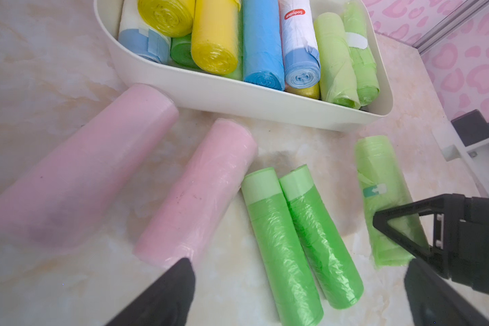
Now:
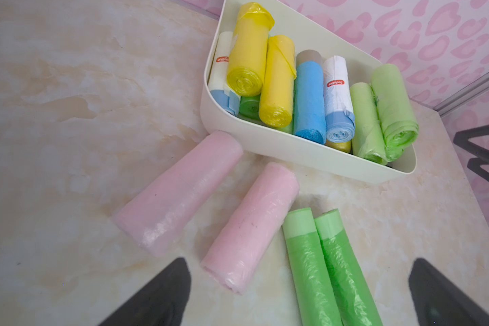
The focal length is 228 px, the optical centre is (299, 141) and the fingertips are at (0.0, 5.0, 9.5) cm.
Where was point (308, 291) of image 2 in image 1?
[275, 259]
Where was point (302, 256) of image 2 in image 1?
[266, 222]
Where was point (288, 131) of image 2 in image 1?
[236, 78]
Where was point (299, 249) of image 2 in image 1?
[262, 215]
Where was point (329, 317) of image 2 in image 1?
[300, 283]
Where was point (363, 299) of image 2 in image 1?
[338, 257]
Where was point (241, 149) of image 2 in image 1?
[173, 106]
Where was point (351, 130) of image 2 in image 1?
[316, 71]
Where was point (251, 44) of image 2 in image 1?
out of view
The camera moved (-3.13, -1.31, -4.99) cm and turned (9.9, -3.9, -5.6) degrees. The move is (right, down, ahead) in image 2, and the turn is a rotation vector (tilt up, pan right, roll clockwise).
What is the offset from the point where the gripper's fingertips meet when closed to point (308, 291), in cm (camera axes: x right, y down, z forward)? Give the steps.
Match in image 1: (275, 259)
Lens distortion: small
With the camera's turn undone = (275, 259) rotated by (-9.9, 3.9, 5.6) degrees = (274, 311)
Disparity in x = 274 - 308 = -34 px
Pixels from centre = 274 - 299 = -25 px
Depth = (focal length * move right - pixels from centre * move ahead) / disparity = (228 * (-3.13) - (-25) * (-4.99)) / (-34) = (-713.64 - 124.75) / (-34) = -838.39 / (-34) = 24.7 cm
Right of the camera ≈ 1.0 cm
Down from the camera ≈ 15.3 cm
From the fingertips = (right, down, depth) - fingertips = (1.0, 15.3, 24.7) - (0.0, 5.0, 9.5) = (1.0, 10.3, 15.2) cm
Would the fingertips close on that exact spot? no
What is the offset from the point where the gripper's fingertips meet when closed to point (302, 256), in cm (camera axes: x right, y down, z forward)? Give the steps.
Match in image 1: (266, 222)
Lens distortion: small
With the camera's turn undone = (266, 222) rotated by (-9.9, 3.9, 5.6) degrees = (269, 265)
Disparity in x = 269 - 302 = -33 px
Pixels from centre = 269 - 299 = -30 px
Depth = (focal length * move right - pixels from centre * move ahead) / disparity = (228 * (-3.13) - (-30) * (-4.99)) / (-33) = (-713.64 - 149.7) / (-33) = -863.34 / (-33) = 26.2 cm
Right of the camera ≈ 0.4 cm
Down from the camera ≈ 12.4 cm
From the fingertips = (right, down, depth) - fingertips = (0.4, 12.4, 26.2) - (0.0, 5.0, 9.5) = (0.4, 7.4, 16.7) cm
Would the fingertips close on that exact spot? no
